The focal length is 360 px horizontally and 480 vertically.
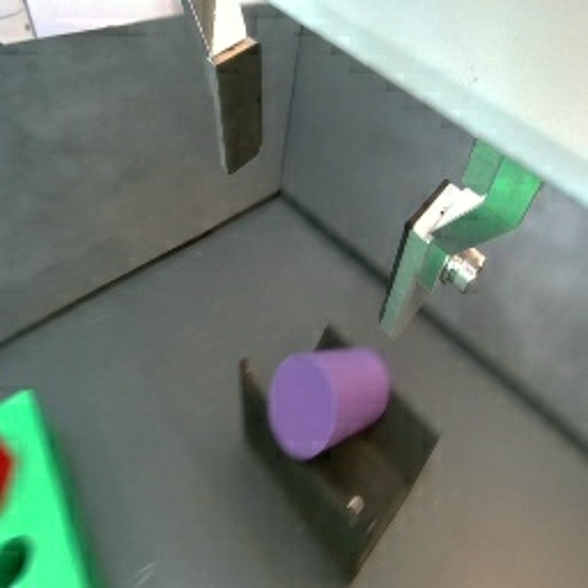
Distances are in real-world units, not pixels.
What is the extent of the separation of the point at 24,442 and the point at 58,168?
231 millimetres

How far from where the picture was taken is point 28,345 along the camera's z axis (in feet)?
1.16

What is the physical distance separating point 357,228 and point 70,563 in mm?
378

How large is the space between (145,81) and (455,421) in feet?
1.46

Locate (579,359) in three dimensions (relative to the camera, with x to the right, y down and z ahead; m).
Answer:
(0.271, 0.044, 0.329)

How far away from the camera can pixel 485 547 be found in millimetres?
269

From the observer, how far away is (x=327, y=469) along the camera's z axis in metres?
0.29

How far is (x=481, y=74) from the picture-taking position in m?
0.07

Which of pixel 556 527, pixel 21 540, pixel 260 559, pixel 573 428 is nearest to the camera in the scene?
pixel 21 540

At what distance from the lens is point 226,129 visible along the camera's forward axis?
149 millimetres

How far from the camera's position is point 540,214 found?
362mm

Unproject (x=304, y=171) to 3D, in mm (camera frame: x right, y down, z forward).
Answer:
(25, -135, 514)

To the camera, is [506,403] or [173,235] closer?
[506,403]

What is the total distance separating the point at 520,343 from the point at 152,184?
0.42m

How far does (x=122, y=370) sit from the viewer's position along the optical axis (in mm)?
344

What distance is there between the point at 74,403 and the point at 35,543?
12.5 cm

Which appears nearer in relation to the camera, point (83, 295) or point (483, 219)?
point (483, 219)

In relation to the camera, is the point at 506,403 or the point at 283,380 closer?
the point at 283,380

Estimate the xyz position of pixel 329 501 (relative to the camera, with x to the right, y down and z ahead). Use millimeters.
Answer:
(27, 98, 227)

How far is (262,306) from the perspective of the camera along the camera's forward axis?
404 millimetres

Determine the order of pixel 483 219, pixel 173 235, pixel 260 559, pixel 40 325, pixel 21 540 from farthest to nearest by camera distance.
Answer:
pixel 173 235, pixel 40 325, pixel 260 559, pixel 21 540, pixel 483 219

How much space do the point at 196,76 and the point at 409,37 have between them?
455 mm

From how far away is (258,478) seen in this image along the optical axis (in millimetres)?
292
